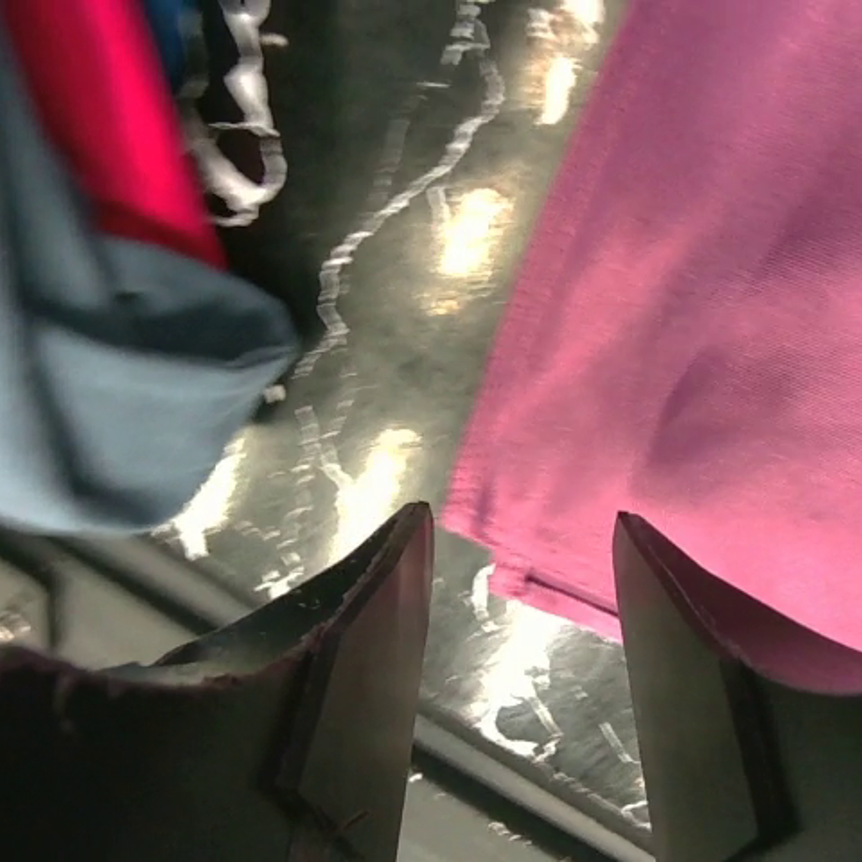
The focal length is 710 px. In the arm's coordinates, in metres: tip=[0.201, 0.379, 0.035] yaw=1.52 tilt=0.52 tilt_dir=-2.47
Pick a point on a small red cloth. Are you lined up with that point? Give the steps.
Small red cloth: at (96, 79)
Spot straight below the gripper: (552, 475)
Offset right in the picture ≈ -0.081 m
Offset up in the picture ≈ 0.086 m
Picture right, in the arm's axes = (cos(yaw), sin(yaw)) = (cos(1.52), sin(1.52)) = (0.051, 0.999)
Picture up, in the arm's axes = (-sin(yaw), cos(yaw)) = (-0.999, 0.051)
Move = offset right × picture right + offset up × picture up = -0.081 × (0.051, 0.999) + 0.086 × (-0.999, 0.051) = (-0.090, -0.077) m
New position = tip + move = (0.201, 0.379) + (-0.090, -0.077) = (0.111, 0.302) m
Distance to move = √((-0.090)² + (-0.077)²) = 0.118 m
Lined up (within 0.02 m)? 0.118 ≥ 0.02, so no
